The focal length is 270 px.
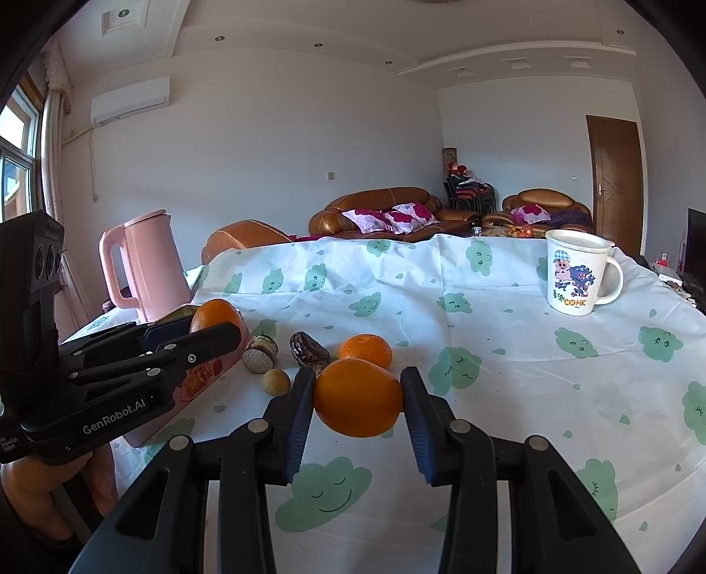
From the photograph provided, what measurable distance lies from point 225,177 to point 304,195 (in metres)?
0.894

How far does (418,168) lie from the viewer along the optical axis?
372.2 cm

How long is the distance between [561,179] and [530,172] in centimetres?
51.6

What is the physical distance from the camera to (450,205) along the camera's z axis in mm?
3919

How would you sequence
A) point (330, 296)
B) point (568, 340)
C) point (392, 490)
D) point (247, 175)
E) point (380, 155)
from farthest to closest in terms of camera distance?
1. point (380, 155)
2. point (247, 175)
3. point (330, 296)
4. point (568, 340)
5. point (392, 490)

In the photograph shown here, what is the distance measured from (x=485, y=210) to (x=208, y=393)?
427.5cm

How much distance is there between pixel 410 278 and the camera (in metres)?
0.427

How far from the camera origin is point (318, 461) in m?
0.162

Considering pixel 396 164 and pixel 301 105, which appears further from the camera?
pixel 396 164

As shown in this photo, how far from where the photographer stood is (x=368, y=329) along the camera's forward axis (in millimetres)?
320

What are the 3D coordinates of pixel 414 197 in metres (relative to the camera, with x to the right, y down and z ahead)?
(0.786, -1.439, 3.385)

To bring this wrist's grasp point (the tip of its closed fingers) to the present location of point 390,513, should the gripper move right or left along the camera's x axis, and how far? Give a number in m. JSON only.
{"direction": "right", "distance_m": 0.018}

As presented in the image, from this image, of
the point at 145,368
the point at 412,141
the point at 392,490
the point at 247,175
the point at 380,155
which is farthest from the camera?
the point at 412,141

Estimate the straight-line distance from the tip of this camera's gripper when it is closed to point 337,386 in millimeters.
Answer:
26

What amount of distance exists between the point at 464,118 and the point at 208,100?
391.0cm

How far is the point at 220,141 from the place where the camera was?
6.599 feet

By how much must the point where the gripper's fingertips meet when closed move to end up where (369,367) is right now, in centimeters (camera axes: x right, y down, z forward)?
(0.4, -1.0, -1.7)

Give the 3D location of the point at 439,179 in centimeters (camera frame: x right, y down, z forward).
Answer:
(139.3, -210.7, 406.7)

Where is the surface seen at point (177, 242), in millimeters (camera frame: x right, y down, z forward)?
(-1614, -557, 2014)

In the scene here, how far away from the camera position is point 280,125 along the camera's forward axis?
7.681 feet

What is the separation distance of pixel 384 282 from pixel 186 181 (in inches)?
95.85

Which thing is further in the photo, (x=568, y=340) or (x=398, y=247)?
(x=398, y=247)

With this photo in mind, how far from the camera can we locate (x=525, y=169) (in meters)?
3.166

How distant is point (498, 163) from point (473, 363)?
4.521 meters

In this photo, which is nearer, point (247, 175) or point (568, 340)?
point (568, 340)

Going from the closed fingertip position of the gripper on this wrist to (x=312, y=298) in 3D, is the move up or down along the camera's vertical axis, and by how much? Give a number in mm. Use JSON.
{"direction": "up", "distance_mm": 46}

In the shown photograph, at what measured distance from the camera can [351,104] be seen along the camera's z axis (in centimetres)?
278.4
